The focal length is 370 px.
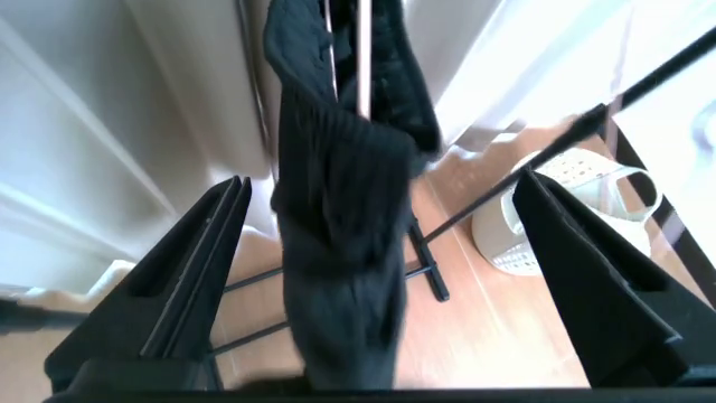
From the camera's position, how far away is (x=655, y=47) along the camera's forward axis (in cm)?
115.6

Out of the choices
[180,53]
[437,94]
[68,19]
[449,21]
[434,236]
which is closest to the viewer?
[68,19]

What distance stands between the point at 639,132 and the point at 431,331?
1161 mm

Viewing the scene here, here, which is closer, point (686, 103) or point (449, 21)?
point (449, 21)

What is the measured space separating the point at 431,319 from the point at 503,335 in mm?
255

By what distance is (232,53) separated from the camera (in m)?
0.534

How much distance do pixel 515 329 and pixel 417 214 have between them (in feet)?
1.682

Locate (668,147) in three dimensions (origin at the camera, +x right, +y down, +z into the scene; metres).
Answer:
(1.186, -0.207, 1.361)

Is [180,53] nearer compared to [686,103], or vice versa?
[180,53]

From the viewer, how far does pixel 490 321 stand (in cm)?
123.0

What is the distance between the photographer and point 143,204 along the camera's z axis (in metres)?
0.850

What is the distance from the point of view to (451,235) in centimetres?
133.4

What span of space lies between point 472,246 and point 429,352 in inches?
15.95

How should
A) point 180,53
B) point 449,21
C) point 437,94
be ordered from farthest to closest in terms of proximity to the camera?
point 437,94 > point 449,21 > point 180,53

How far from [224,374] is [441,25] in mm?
1086

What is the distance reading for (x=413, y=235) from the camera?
1.289 m

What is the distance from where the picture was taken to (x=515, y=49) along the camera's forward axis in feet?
2.749

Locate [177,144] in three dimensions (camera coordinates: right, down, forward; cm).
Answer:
(-34.3, -11.0, 70.1)

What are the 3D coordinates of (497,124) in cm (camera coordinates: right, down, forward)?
(49.5, -26.8, 126.0)

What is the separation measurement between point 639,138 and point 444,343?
3.757 ft

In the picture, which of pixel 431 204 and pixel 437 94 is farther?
pixel 431 204

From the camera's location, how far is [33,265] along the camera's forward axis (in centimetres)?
84.7

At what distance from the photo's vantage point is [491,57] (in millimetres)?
848
